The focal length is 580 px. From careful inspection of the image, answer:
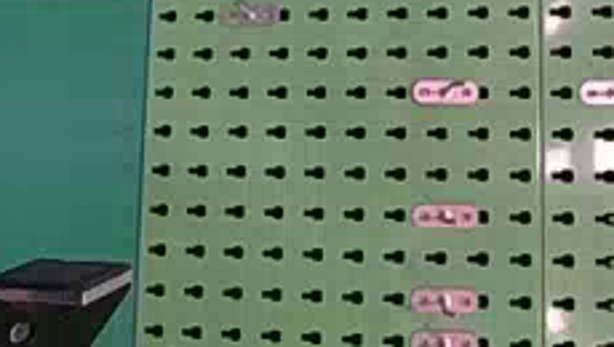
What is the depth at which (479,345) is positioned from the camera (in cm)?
71.0

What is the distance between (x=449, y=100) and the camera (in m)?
0.711

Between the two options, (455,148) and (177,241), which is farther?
(177,241)

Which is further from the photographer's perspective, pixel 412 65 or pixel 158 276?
pixel 158 276

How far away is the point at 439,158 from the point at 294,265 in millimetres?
228

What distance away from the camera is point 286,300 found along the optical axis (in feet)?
2.474

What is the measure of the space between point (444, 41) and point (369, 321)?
366 mm

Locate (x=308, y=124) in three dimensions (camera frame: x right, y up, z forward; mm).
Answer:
(4, 65, 752)

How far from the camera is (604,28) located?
66.8 centimetres

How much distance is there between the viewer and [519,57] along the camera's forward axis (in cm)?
69.4

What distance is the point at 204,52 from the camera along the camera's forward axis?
790 millimetres

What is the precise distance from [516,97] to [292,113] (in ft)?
0.952

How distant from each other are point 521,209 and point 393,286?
18.5 centimetres

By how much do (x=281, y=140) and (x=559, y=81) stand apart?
1.185 ft

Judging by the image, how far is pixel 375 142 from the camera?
0.732 m

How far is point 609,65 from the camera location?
66.6cm

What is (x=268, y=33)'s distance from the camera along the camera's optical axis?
0.769 meters

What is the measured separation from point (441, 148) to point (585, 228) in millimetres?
200

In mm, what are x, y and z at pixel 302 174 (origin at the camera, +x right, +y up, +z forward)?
(-3, -1, 752)

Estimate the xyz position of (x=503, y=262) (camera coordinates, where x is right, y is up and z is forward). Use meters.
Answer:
(0.242, -0.110, 0.694)

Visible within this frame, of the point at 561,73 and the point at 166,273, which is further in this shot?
the point at 166,273
